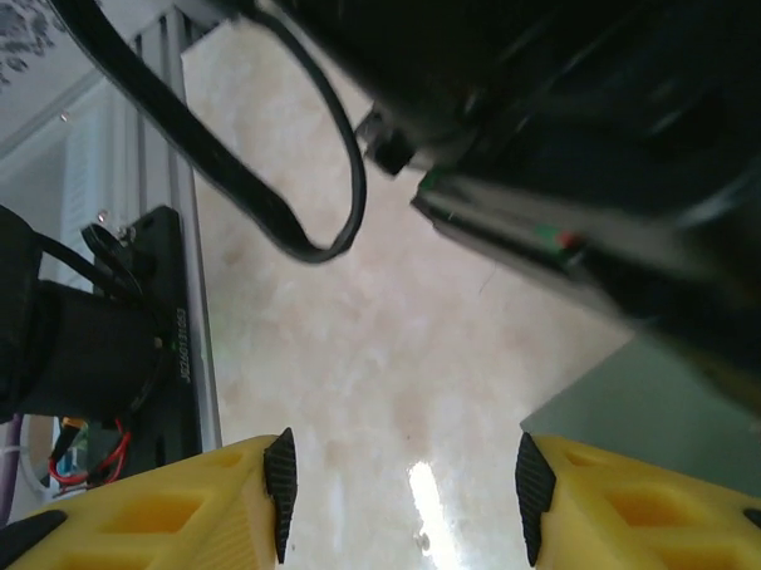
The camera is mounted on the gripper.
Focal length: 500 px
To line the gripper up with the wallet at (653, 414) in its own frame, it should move 83 millimetres to the right and 41 millimetres down.
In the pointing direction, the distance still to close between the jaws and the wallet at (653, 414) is 57 millimetres.
